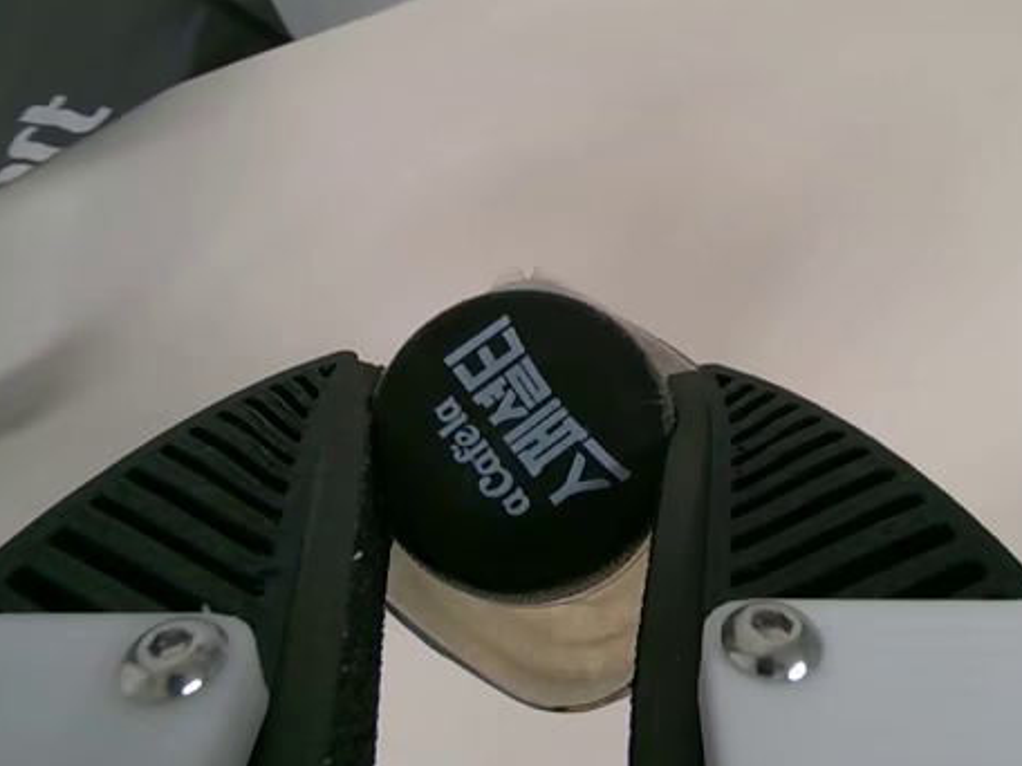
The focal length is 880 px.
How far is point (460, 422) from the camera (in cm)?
11.0
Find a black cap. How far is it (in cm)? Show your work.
Location: (521, 410)
Opposite edges: (496, 593), (539, 292)
Apparent span = √((539 - 496)² + (593 - 292)²) = 304 px
Physical span ≈ 3.8 cm
Depth = focal length × physical span / apparent span = 880 × 3.8 / 304 = 11.0 cm
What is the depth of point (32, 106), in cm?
33.8
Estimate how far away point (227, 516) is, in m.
0.09
